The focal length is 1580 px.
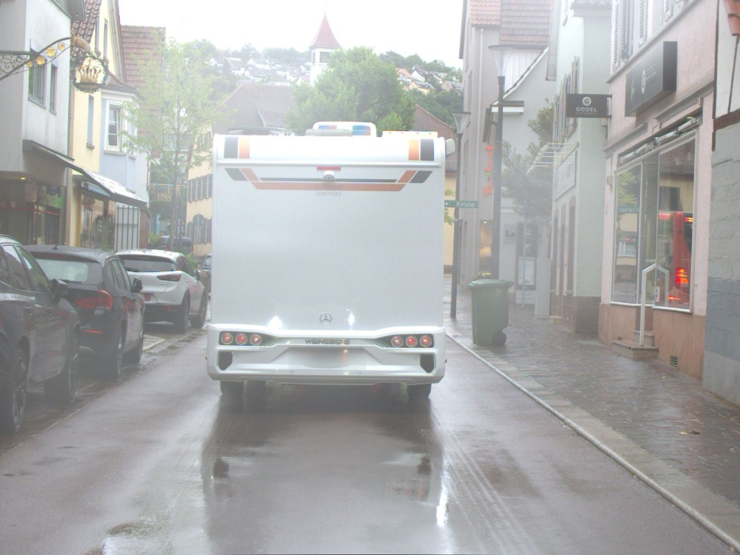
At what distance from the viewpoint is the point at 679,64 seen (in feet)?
68.8

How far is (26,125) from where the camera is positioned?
36727 mm

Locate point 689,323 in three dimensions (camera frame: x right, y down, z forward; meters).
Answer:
(4.09, 0.58, 20.34)

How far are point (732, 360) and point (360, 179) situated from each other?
183 inches

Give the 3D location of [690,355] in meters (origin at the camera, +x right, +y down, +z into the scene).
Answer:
(4.08, 0.98, 20.25)

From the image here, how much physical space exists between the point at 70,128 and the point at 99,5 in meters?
3.95

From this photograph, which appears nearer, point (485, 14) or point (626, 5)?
point (626, 5)

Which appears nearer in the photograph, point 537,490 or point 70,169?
point 537,490

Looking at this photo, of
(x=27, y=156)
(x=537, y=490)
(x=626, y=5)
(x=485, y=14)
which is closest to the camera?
(x=537, y=490)

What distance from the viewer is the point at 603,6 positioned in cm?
3111

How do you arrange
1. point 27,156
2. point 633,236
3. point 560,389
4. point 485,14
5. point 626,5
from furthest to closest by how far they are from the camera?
point 485,14, point 27,156, point 626,5, point 633,236, point 560,389

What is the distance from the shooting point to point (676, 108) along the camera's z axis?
22132 millimetres

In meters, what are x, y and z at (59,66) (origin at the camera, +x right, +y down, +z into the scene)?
(-7.78, -5.26, 39.62)

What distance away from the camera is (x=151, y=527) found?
8700mm

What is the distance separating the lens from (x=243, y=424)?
1438cm

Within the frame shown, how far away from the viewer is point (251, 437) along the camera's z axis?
1452 centimetres

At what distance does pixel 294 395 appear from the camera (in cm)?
1444

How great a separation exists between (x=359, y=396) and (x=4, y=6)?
23.2 meters

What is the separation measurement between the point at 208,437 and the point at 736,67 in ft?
22.7

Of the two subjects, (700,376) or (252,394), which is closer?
(252,394)

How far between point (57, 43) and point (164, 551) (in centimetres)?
3237

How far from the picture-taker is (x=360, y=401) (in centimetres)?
1454

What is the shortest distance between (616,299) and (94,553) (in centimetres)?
2048
